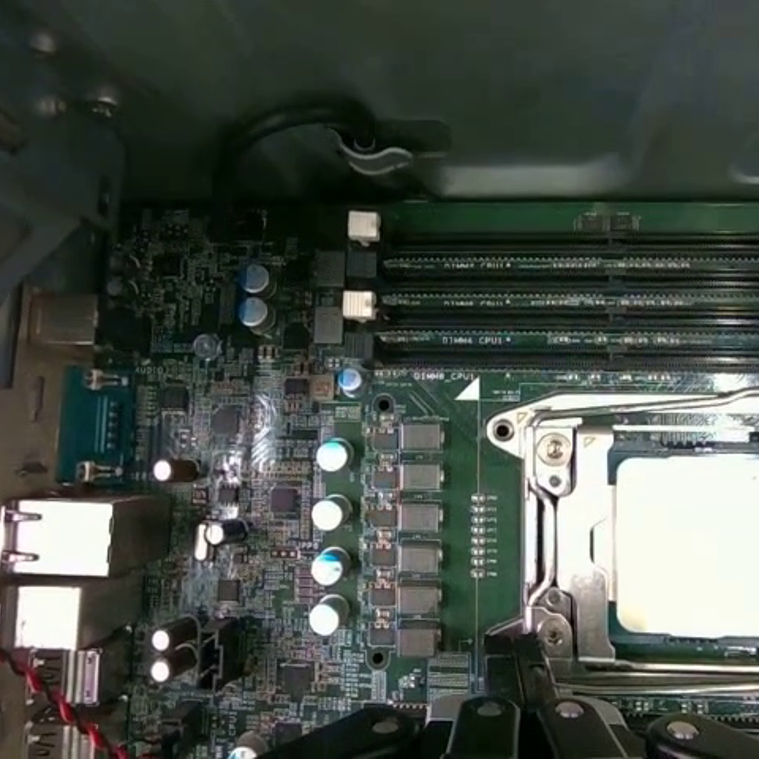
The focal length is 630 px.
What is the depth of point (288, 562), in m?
0.164
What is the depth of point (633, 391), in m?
0.163
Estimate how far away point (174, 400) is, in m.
0.171
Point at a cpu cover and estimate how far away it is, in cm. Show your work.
Pixel: (704, 546)
Endpoints: (689, 396), (699, 693)
Apparent size = sqrt((699 - 689)^2 + (693 - 396)^2) = 297 px
Physical size: about 7.4 cm
Depth = focal length * physical size / apparent size = 630 * 7.4 / 297 = 15.7 cm
